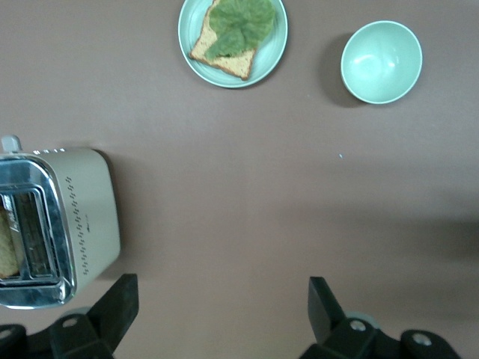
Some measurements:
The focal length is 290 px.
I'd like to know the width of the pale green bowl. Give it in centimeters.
About 13 cm across.

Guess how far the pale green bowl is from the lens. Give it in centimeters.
52 cm, roughly.

